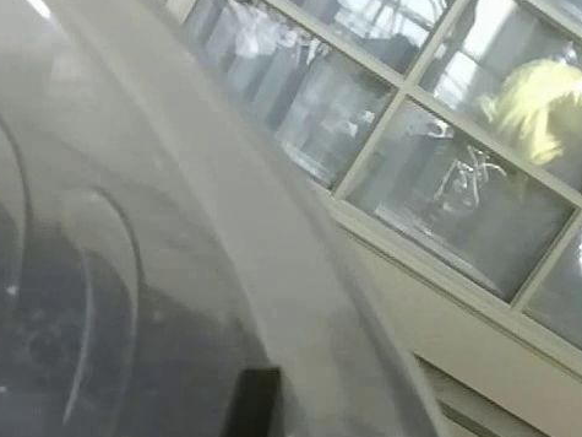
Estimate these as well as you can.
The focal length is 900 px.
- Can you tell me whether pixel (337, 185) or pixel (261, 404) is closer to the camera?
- Pixel (261, 404)
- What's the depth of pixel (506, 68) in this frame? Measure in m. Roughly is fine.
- 1.2 m
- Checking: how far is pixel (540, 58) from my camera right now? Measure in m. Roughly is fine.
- 1.2 m
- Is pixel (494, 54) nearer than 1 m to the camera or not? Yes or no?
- No
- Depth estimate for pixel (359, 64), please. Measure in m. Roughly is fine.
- 1.2 m
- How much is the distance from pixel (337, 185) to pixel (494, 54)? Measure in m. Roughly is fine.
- 0.3 m
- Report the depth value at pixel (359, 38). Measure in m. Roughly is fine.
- 1.2 m
